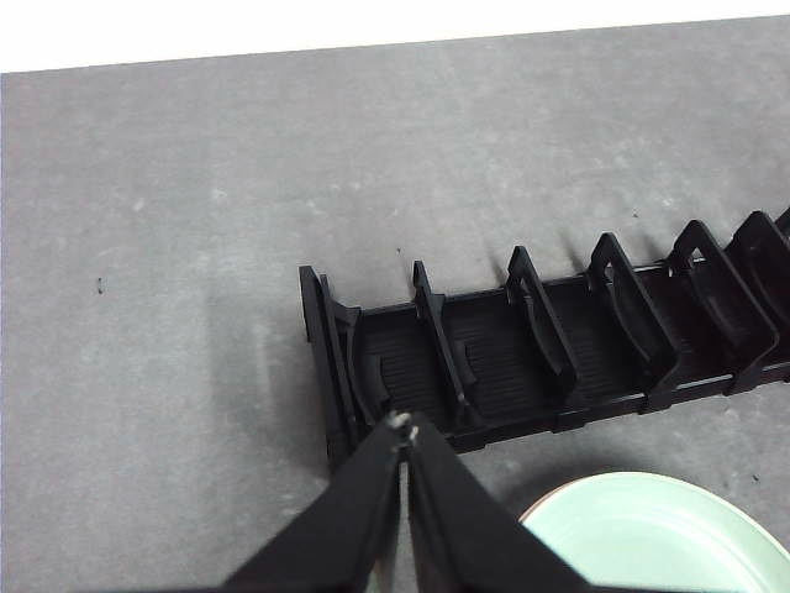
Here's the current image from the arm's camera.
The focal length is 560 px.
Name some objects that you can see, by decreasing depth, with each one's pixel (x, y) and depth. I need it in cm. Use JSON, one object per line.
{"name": "black plastic dish rack", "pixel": [527, 355], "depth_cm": 41.0}
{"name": "light green plate", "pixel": [633, 529], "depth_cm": 36.2}

